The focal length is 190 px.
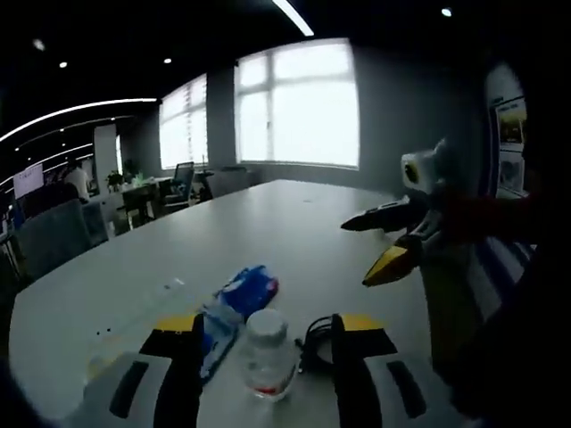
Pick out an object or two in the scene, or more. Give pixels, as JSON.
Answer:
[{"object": "coiled cable", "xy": [314, 344]}]

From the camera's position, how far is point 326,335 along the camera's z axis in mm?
292

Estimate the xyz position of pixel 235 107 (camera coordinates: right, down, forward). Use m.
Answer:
(-0.598, -1.618, 2.185)

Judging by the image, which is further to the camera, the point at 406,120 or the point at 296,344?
the point at 406,120

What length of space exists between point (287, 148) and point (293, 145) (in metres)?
0.077

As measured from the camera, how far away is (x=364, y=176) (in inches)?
69.14

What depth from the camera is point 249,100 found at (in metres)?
2.114

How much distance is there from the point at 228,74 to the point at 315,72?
129.9cm

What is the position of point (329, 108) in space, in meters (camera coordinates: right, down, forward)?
(0.549, -1.263, 1.707)

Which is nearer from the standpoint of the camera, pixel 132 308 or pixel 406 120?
pixel 132 308

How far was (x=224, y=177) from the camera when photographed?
166.1 cm

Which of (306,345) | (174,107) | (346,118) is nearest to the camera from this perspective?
(306,345)

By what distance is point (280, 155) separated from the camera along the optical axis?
2.196m

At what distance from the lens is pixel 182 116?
9.022 feet

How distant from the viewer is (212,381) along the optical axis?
20.5cm

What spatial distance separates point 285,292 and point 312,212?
1.829 ft

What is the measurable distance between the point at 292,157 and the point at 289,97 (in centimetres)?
75.6

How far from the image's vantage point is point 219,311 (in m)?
0.329
